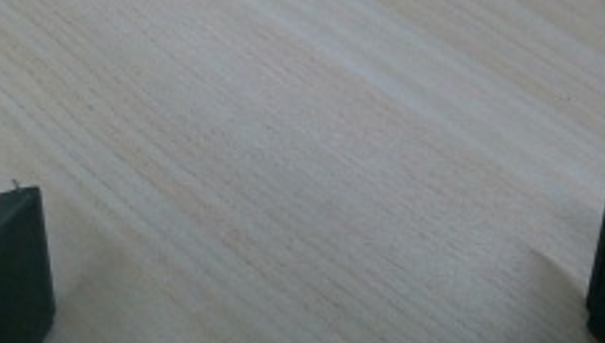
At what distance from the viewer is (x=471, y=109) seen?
0.12m

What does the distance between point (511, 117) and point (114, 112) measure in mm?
81

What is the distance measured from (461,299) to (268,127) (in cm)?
4.9

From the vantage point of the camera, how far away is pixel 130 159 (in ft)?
0.37

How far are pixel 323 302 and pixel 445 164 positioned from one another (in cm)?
3.7

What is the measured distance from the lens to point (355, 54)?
0.412ft

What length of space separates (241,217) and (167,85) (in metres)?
0.03

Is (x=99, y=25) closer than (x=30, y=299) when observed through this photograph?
No

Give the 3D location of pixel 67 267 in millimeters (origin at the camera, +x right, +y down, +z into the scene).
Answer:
(-43, 18, 102)

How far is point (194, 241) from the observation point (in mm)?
105

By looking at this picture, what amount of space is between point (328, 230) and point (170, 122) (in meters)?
0.04

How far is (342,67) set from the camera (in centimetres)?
12.4

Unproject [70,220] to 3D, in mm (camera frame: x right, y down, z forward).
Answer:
(-44, 9, 106)

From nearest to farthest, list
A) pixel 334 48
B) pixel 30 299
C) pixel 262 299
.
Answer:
1. pixel 30 299
2. pixel 262 299
3. pixel 334 48

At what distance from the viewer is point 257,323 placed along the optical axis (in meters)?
0.10

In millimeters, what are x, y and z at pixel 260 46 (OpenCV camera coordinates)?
(-9, -27, 126)

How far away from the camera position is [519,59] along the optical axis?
0.13 m

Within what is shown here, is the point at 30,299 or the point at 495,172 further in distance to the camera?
the point at 495,172

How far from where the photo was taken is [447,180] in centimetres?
11.3

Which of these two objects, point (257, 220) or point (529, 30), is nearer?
point (257, 220)

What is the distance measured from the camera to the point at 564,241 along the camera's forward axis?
10.8 centimetres

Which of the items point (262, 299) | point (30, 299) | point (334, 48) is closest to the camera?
point (30, 299)

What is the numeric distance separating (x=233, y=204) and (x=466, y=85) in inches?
2.17
